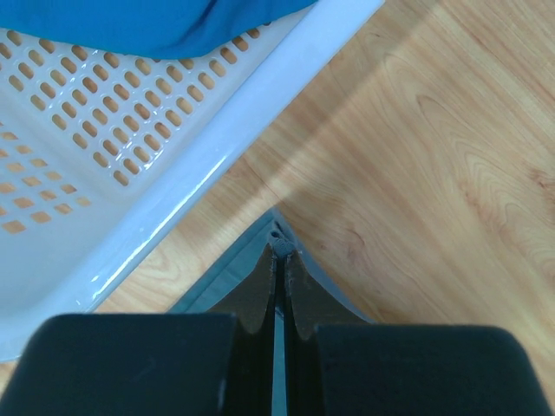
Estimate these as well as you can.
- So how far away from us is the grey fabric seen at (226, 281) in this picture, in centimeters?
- 21.3 cm
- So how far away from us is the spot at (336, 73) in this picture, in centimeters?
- 19.9 cm
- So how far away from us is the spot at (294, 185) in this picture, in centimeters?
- 20.6 cm
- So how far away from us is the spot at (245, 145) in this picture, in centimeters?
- 10.0 cm
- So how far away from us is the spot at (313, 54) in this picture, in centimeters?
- 9.6 cm
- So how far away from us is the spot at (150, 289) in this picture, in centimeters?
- 21.3 cm
